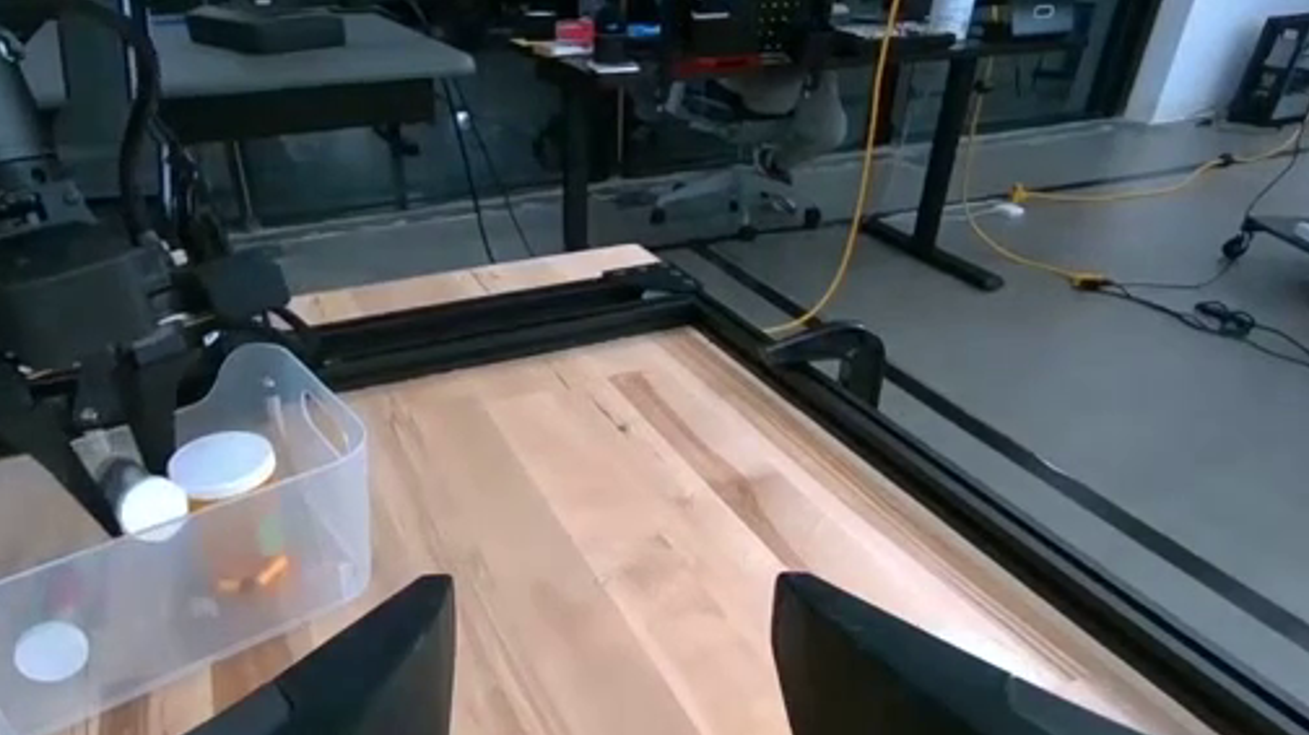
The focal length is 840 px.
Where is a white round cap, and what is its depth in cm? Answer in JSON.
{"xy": [222, 466], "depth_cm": 36.4}
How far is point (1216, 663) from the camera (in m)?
0.33
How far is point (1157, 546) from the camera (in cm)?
175.0
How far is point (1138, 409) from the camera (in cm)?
223.1
